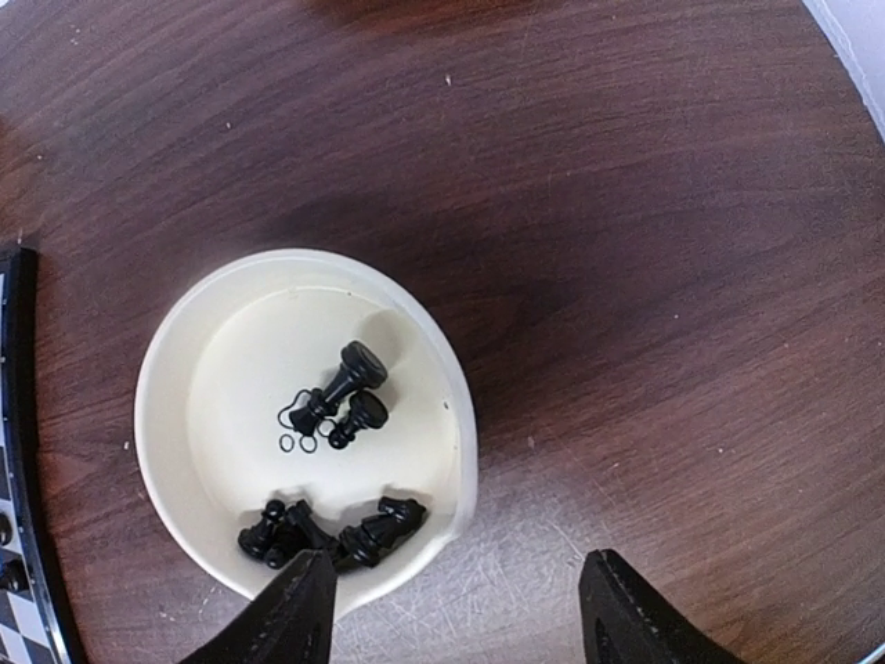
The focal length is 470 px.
Lining up with the white cat-ear bowl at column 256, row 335 — what's the left/right and up/down move for the gripper?
(A) 8 centimeters right and 1 centimeter up
(B) 8 centimeters left and 1 centimeter up
-> (B) 8 centimeters left and 1 centimeter up
The black pawn at column 367, row 414 is on the left or the right of the end effector?
(A) left
(B) right
-> (A) left
Given the gripper's current pointing direction, how far ahead of the fingertips is the white cat-ear bowl?
(A) 10 centimeters
(B) 16 centimeters
(C) 6 centimeters
-> (A) 10 centimeters
Suppose you drive the end effector forward by 17 centimeters. Would you still come up short of the black pawn at column 367, row 414?
(A) Yes
(B) No
-> (B) No
